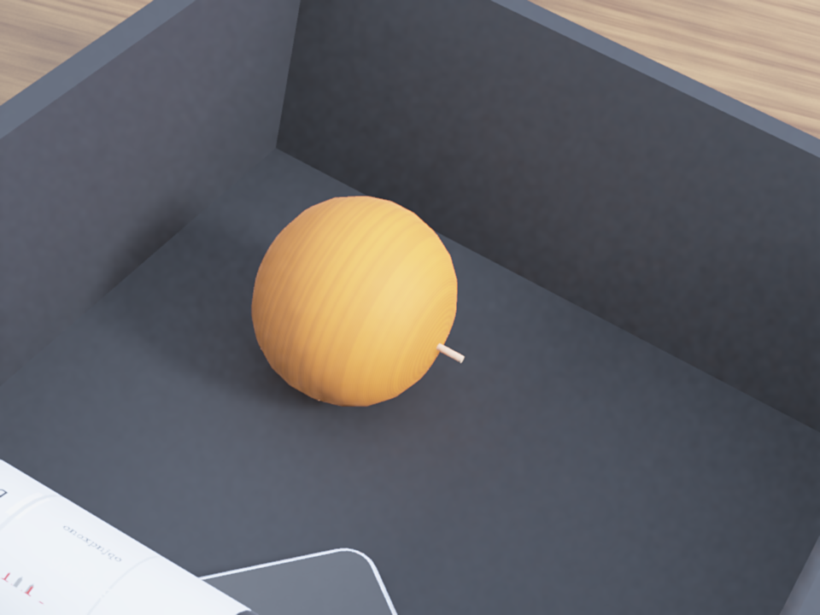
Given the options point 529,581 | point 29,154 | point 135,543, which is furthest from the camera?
point 529,581

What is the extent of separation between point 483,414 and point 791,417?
0.128m

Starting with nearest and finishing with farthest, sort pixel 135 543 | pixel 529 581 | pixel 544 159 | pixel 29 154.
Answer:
pixel 135 543
pixel 29 154
pixel 529 581
pixel 544 159

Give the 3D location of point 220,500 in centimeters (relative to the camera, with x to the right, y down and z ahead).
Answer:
(-6.6, 6.8, 58.6)

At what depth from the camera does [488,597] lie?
1.895ft

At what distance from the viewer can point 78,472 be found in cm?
58.3

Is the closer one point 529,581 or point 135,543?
point 135,543

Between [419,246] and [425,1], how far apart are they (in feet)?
0.368

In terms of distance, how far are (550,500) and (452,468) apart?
0.038 metres

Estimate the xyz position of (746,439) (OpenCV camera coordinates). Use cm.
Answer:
(13.2, 5.2, 65.7)

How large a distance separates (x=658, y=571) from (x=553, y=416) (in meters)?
0.077

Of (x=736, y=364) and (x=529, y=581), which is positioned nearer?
(x=529, y=581)

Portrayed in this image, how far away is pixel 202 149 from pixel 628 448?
20.4 centimetres

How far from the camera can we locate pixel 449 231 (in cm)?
70.7

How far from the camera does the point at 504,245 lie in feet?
2.284

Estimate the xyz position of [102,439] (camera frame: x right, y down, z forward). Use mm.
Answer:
(-110, 47, 596)

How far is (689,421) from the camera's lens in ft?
2.158

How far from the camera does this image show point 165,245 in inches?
26.54

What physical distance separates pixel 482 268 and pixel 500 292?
15 millimetres

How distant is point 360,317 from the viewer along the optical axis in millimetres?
577

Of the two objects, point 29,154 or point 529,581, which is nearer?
point 29,154

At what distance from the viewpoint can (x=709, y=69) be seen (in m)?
0.845

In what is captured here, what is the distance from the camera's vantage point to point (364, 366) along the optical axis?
58.4 centimetres
